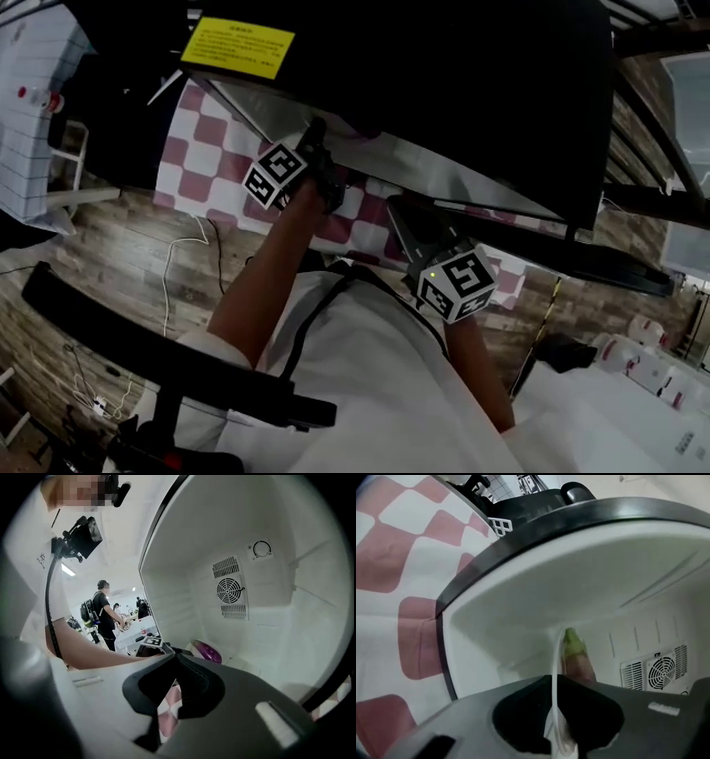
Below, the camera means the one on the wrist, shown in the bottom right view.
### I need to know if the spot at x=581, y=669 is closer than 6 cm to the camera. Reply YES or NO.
NO

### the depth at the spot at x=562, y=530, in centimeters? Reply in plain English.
Relative to the camera, the spot at x=562, y=530 sits at a depth of 4.3 cm.

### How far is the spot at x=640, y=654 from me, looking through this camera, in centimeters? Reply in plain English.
In camera coordinates, the spot at x=640, y=654 has a depth of 16.0 cm.

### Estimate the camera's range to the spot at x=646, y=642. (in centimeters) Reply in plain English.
From the lens, the spot at x=646, y=642 is about 15.6 cm away.

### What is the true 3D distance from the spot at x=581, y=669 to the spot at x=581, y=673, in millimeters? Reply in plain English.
The 3D distance between the spot at x=581, y=669 and the spot at x=581, y=673 comes to 6 mm.

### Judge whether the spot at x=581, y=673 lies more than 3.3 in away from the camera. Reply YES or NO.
YES

